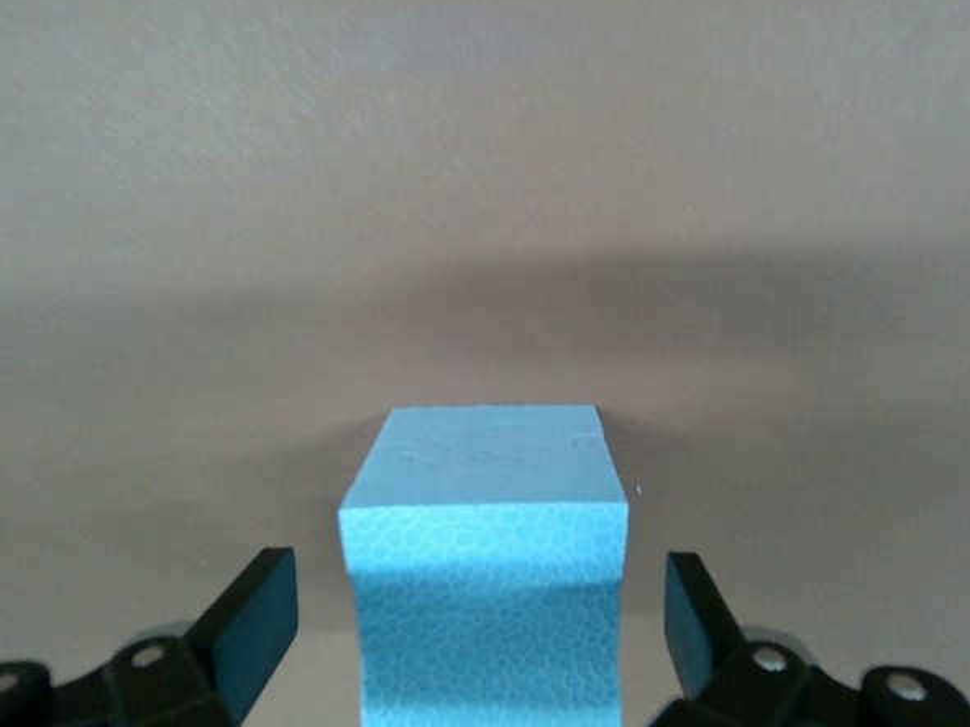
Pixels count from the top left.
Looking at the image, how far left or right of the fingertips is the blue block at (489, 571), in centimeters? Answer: For the blue block at (489, 571): 0.2 cm to the right.
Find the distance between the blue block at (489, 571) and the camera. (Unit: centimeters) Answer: 13.2 cm from the camera.
